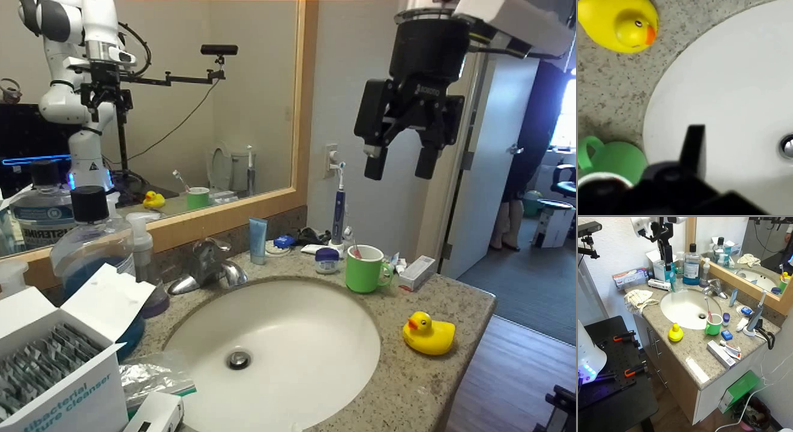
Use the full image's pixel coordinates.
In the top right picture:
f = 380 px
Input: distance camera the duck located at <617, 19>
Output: 0.411 m
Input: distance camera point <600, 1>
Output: 0.410 m
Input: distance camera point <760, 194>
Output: 0.593 m
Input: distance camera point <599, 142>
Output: 0.486 m
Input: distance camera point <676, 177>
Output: 0.116 m
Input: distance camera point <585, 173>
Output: 0.435 m
